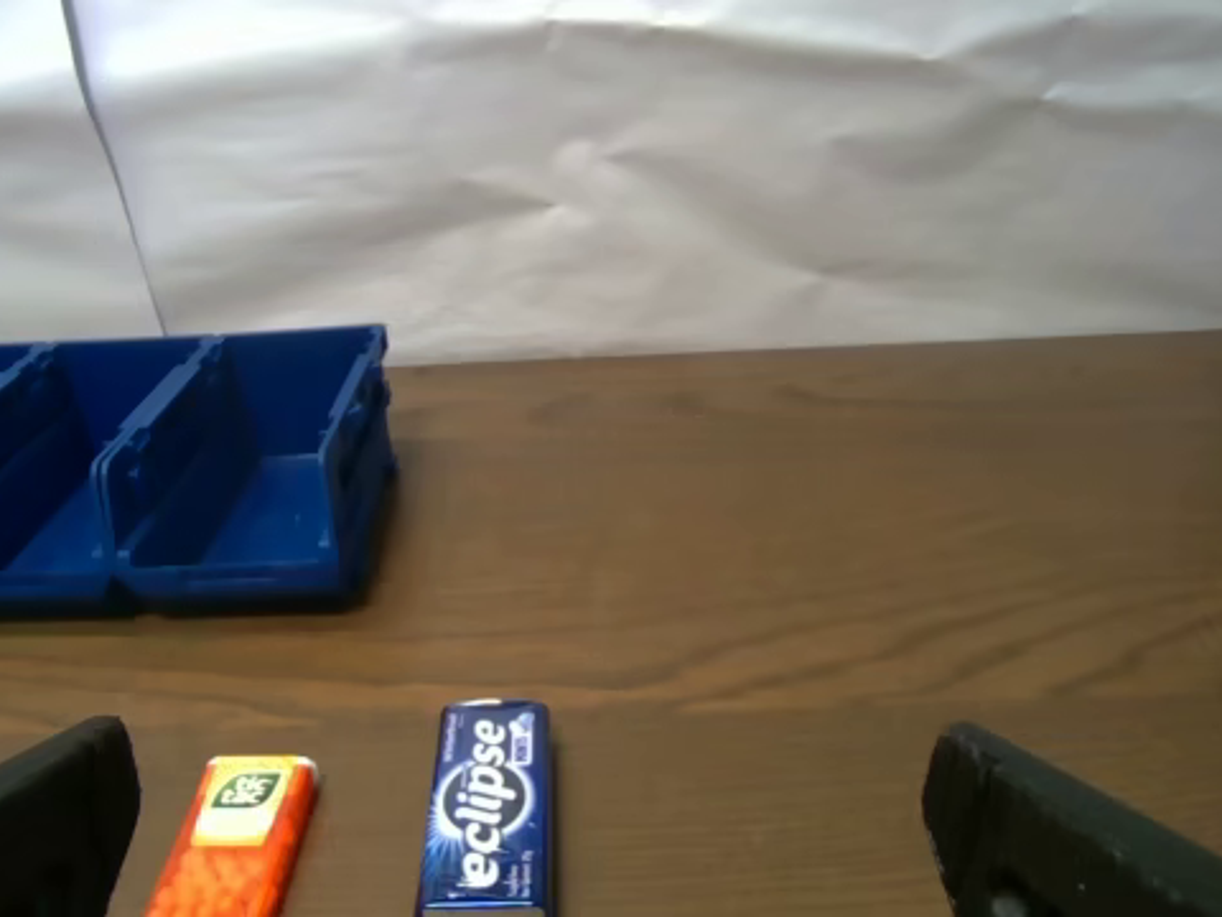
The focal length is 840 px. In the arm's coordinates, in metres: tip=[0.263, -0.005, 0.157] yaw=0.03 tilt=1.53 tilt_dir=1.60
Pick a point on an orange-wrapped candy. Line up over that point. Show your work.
Orange-wrapped candy: at (227, 869)
Going straight down, the gripper lands: below the picture
Offset right in the picture ≈ -0.107 m
Offset up in the picture ≈ 0.083 m
Picture right, in the arm's axes = (cos(yaw), sin(yaw)) = (cos(0.03), sin(0.03)) = (1.000, 0.030)
Picture up, in the arm's axes = (-sin(yaw), cos(yaw)) = (-0.030, 1.000)
Move = offset right × picture right + offset up × picture up = -0.107 × (1.000, 0.030) + 0.083 × (-0.030, 1.000) = (-0.109, 0.080) m
Goal = tip + move = (0.263, -0.005) + (-0.109, 0.080) = (0.154, 0.075) m
Length of the move = √((-0.109)² + 0.080²) = 0.135 m
Lined up to begin with (within 0.02 m)? 0.135 ≥ 0.02, so no
